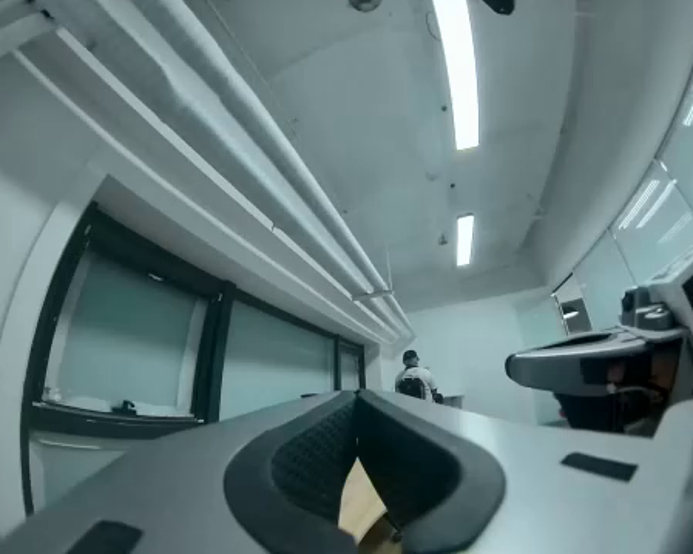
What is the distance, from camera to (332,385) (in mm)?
2486

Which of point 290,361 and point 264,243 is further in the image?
point 290,361

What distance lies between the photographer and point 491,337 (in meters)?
3.51

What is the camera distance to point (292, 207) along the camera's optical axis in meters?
1.20

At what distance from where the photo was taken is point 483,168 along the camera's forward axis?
2367mm

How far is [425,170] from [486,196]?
107.4cm

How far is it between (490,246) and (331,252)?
3.45 m

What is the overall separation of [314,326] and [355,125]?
6.566ft

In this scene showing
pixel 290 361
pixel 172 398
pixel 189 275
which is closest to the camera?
pixel 172 398

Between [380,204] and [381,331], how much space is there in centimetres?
187.0

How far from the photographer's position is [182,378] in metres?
1.06

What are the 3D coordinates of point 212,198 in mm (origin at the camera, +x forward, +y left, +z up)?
(1065, 681, 401)

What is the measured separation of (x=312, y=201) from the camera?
1108 millimetres

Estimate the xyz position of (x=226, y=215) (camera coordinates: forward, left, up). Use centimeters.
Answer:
(117.6, 65.6, 33.9)

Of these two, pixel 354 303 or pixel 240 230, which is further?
pixel 354 303

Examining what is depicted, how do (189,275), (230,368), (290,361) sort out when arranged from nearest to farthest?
(189,275)
(230,368)
(290,361)

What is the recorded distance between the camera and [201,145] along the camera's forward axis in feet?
2.49

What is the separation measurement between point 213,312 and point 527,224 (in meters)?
4.43

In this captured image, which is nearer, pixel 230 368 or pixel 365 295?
pixel 230 368

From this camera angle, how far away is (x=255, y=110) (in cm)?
70.9

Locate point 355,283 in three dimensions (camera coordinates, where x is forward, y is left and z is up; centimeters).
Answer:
(200.5, -8.0, -5.3)

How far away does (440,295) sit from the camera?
424.4 centimetres

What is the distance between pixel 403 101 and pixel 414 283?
3.41m
